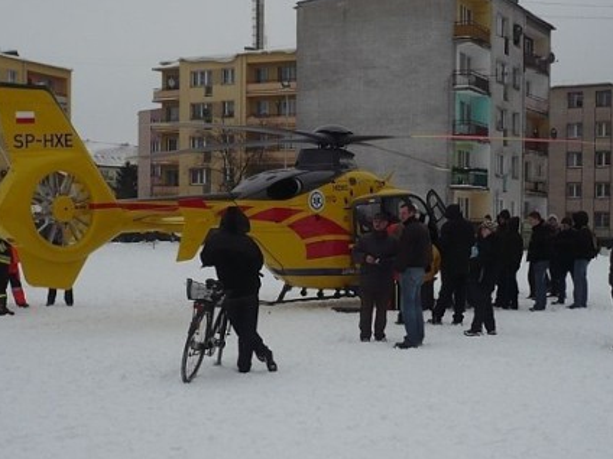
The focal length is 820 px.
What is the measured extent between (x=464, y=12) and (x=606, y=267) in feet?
64.1

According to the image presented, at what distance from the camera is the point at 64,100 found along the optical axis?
64164 millimetres

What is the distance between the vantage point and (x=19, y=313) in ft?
47.0

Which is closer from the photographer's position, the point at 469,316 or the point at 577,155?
the point at 469,316

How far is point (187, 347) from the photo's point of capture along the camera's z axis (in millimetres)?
8756

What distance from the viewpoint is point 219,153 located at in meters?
53.9

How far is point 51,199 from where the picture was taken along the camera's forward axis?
12577mm

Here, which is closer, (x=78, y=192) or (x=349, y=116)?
(x=78, y=192)

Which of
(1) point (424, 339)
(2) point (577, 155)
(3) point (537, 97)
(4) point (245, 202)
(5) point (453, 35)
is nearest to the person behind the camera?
(1) point (424, 339)

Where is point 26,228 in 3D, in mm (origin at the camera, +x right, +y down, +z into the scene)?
(-4087, -10, 12060)

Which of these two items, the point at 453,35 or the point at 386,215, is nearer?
the point at 386,215

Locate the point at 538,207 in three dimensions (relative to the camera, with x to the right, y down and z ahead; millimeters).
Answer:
(14853, -1433, 52376)

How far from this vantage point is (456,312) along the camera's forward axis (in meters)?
13.5

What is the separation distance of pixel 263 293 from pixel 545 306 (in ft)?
19.8

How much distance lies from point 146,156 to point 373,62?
107ft

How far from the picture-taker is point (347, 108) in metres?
43.9

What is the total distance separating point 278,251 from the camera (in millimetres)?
14536

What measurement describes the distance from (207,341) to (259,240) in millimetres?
5391

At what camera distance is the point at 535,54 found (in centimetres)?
5173

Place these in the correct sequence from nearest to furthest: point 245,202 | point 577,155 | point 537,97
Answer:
point 245,202 < point 537,97 < point 577,155

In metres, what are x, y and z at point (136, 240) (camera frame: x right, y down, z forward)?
(-10.39, 0.67, 50.40)

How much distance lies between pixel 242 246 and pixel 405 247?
2883 mm

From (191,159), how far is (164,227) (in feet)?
155
